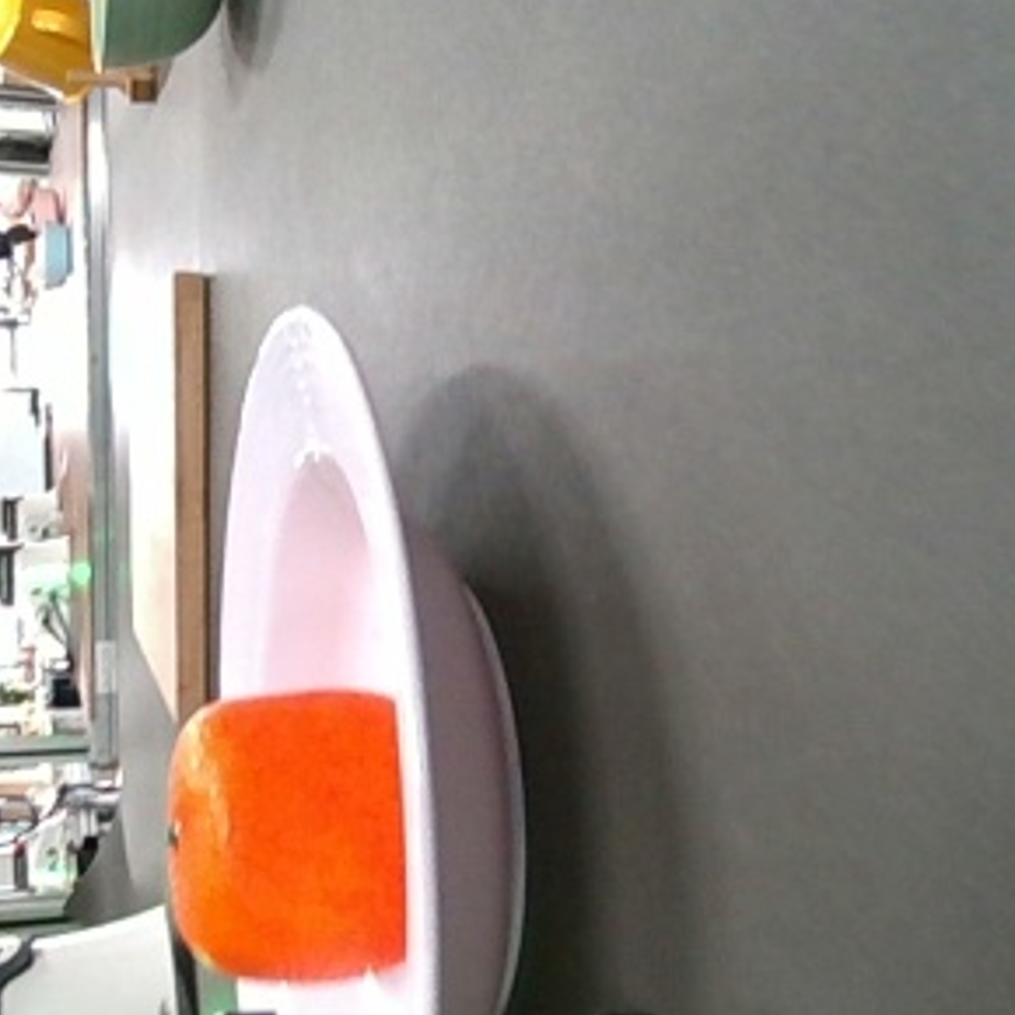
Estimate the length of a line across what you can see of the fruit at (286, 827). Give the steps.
Real size: about 5.9 cm
Opposite edges: (281, 695), (292, 982)
Size in pixels = sqrt((292 - 281)^2 + (982 - 695)^2) = 287 px
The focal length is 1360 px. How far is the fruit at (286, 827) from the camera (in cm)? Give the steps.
Depth = focal length * real size / size in pixels = 1360 * 5.9 / 287 = 28.0 cm
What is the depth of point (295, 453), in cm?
31.8
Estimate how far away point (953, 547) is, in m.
0.140
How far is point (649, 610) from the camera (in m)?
0.207
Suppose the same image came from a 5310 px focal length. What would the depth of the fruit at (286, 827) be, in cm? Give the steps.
Depth = focal length * real size / size in pixels = 5310 * 5.9 / 287 = 109.2 cm
